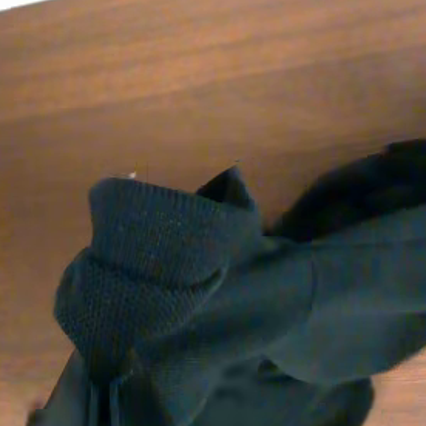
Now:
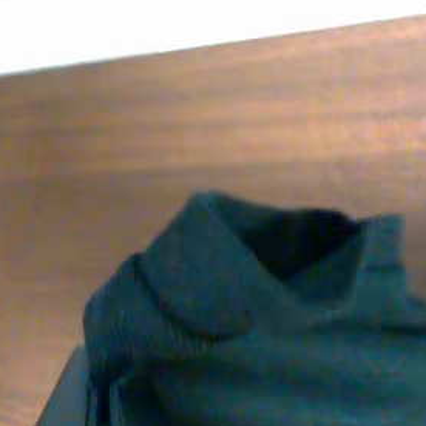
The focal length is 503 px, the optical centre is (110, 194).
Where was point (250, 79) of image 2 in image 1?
[109, 24]
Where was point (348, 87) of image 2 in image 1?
[194, 24]
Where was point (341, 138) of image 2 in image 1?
[193, 69]
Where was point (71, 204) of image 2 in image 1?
out of view
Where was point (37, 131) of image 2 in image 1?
out of view
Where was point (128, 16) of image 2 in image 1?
out of view
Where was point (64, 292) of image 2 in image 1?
out of view
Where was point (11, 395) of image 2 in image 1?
out of view
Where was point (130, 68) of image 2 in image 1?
out of view
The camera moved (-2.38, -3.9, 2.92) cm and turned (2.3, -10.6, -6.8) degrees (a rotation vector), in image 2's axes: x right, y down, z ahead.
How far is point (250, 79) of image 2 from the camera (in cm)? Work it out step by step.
Same point in image 1: (109, 24)
Lens distortion: small
With the camera's turn undone = (109, 24) rotated by (-2.3, 10.6, 6.8) degrees = (222, 50)
Shift in y = 50 - 79 = -29 px
Pixels from centre = 50 - 194 = -144 px
Depth = (focal length × move down - pixels from centre × move ahead) / shift = (503 × (-3.9) - (-144) × 2.92) / (-29) = (-1961.7 - (-420.48)) / (-29) = -1541.22 / (-29) = 53.1 cm
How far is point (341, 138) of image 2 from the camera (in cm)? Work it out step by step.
Same point in image 1: (193, 69)
Lens distortion: small
With the camera's turn undone = (193, 69) rotated by (-2.3, 10.6, 6.8) degrees = (305, 101)
Shift in y = 101 - 138 = -37 px
Pixels from centre = 101 - 194 = -93 px
Depth = (focal length × move down - pixels from centre × move ahead) / shift = (503 × (-3.9) - (-93) × 2.92) / (-37) = (-1961.7 - (-271.56)) / (-37) = -1690.14 / (-37) = 45.7 cm
